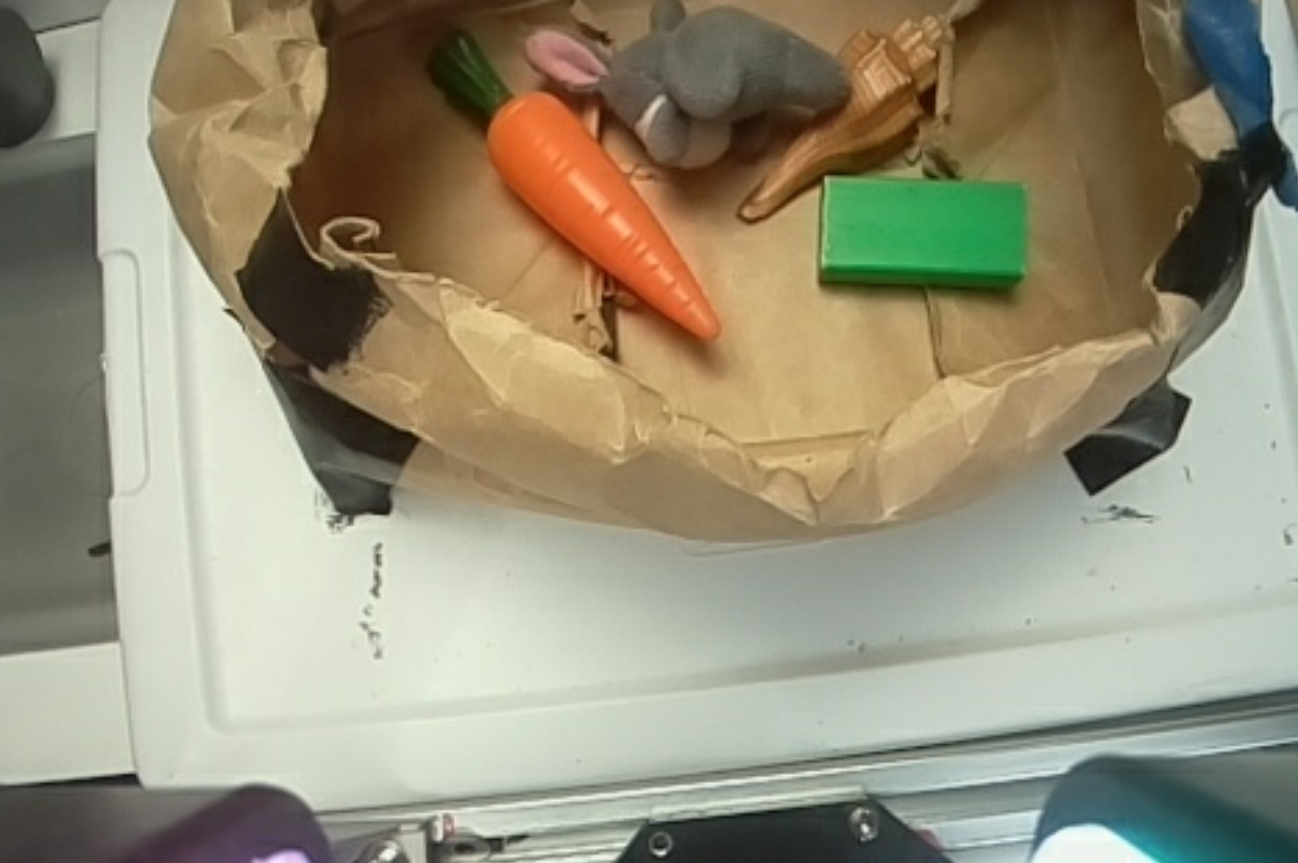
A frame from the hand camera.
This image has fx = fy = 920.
To push the grey stuffed mouse at <711, 68> away from the green block at <934, 235>, which side of the grey stuffed mouse at <711, 68> does my hand go on, right or left, from the camera's view?
right
If a printer prints this photo starting from its bottom edge, which of the green block at <934, 235> or the grey stuffed mouse at <711, 68> gets printed first?
the green block
Splitting the picture with one vertical line so the orange carrot at <550, 160> and the green block at <934, 235> land on different sides, which side gets the orange carrot at <550, 160>: right or left?
left
